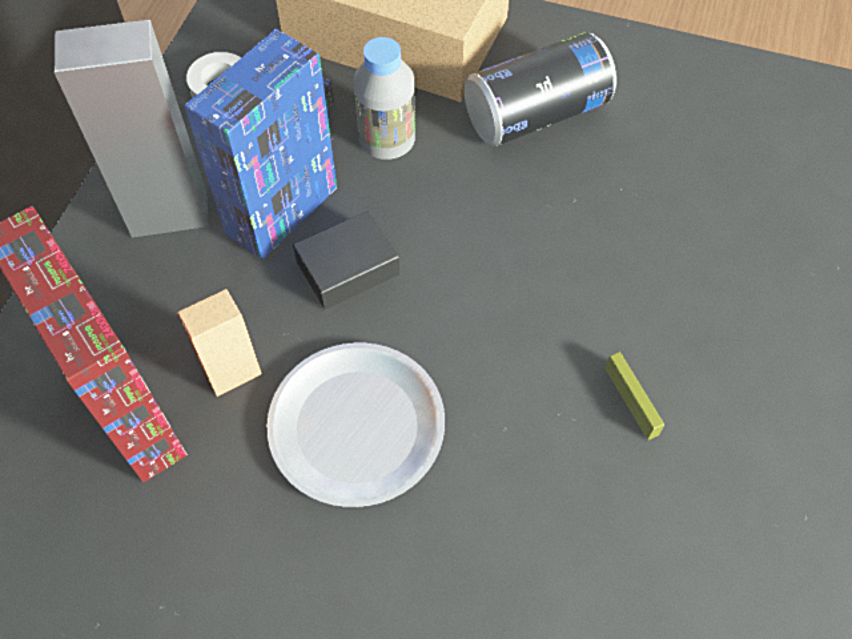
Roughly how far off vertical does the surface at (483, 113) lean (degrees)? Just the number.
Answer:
0
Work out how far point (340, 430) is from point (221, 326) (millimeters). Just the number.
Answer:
124
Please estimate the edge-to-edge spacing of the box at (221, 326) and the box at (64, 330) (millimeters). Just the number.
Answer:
42
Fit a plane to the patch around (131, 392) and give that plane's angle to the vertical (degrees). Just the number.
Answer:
0
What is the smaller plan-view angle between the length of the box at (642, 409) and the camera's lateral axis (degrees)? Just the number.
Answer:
66
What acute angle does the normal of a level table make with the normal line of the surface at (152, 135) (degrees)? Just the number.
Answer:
90
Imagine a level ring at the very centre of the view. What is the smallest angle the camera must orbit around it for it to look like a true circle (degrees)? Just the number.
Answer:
30
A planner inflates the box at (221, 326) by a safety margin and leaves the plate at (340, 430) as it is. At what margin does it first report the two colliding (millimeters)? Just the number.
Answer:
22
